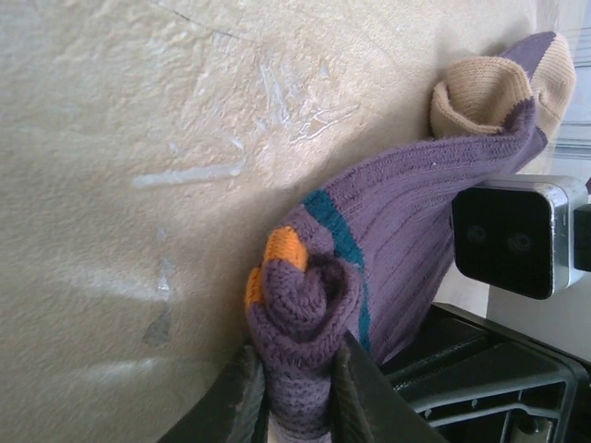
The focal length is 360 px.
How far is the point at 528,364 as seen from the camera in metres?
0.12

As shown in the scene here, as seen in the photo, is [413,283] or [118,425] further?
[413,283]

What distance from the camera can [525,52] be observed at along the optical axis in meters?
0.20

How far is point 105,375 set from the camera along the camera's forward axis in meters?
0.07

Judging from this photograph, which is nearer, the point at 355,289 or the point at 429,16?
the point at 355,289

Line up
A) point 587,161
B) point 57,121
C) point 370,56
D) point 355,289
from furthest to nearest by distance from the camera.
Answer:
point 587,161, point 370,56, point 355,289, point 57,121

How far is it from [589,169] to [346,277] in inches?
21.00

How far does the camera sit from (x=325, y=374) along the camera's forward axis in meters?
0.07

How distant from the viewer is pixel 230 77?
0.07 metres

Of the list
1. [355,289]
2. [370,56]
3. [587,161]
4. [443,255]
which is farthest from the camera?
[587,161]

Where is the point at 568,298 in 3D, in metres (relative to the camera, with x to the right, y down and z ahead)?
(0.106, 0.030, 0.136)

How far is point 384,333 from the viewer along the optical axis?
0.13m

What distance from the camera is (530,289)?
13.2 cm

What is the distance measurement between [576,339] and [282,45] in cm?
14.7

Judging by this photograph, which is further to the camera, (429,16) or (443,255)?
(443,255)

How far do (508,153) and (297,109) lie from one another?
0.09m

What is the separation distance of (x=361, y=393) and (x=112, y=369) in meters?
0.05

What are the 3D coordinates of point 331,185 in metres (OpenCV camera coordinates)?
(0.011, -0.009, 0.097)

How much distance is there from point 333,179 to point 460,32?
0.11 m

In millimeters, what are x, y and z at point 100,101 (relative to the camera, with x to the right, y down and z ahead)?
(-31, -19, 57)

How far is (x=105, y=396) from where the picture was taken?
0.220 feet

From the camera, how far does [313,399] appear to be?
7.3 cm

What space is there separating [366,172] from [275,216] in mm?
31
